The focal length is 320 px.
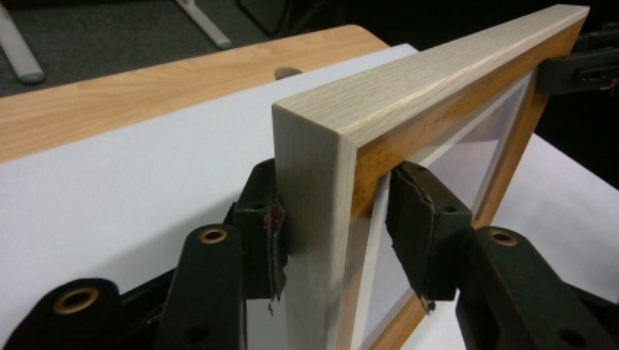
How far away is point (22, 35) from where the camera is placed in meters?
1.196

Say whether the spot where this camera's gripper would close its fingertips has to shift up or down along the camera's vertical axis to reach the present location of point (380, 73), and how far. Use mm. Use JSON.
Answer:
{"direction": "up", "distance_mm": 33}

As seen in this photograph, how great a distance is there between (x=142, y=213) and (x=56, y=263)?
59 millimetres

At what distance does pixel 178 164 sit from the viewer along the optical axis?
276mm

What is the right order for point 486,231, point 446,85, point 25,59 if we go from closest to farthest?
point 486,231 → point 446,85 → point 25,59

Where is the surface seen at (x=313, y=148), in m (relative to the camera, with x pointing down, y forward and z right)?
(-0.006, 0.072, 0.001)

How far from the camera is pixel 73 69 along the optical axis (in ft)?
3.806

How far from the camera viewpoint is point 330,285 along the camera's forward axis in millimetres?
86

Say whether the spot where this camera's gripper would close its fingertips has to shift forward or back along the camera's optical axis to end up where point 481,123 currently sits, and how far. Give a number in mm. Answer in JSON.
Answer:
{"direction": "forward", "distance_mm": 61}

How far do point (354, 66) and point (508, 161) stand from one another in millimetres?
274

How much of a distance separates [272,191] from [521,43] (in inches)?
5.57

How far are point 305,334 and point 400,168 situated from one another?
6.7 centimetres

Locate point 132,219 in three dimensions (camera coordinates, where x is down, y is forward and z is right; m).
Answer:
(0.033, 0.234, -0.132)

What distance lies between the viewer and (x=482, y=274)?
62 millimetres

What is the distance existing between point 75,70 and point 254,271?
1.436m

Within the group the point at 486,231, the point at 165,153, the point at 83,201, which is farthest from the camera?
the point at 165,153

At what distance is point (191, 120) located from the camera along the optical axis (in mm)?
311

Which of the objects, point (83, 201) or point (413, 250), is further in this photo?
point (83, 201)

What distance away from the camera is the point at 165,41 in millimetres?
1419

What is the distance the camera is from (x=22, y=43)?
112.8 cm

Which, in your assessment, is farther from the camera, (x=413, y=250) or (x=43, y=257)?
(x=43, y=257)

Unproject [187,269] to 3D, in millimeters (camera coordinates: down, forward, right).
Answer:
(18, 61, -23)

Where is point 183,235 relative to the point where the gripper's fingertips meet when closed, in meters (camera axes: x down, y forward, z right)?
(0.043, 0.125, -0.104)

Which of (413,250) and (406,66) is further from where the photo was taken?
(406,66)

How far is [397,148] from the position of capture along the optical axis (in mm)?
91

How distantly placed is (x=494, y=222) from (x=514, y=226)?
0.026 m

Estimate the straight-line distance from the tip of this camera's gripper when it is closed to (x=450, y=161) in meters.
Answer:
0.079
